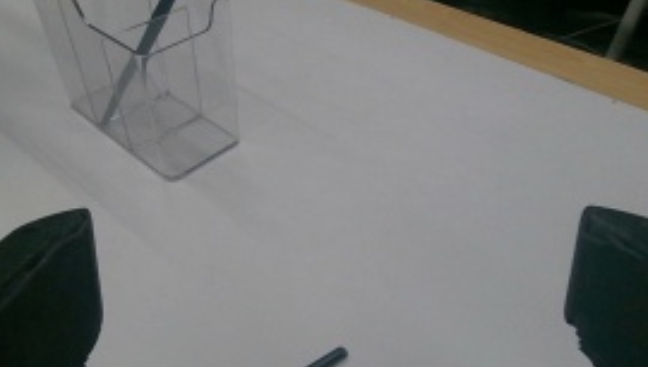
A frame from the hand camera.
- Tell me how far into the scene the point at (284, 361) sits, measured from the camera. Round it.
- around 9 inches
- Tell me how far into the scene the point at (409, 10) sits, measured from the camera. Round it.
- around 22 inches
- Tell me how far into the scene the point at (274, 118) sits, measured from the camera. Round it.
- around 15 inches
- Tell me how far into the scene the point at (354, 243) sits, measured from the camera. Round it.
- around 11 inches
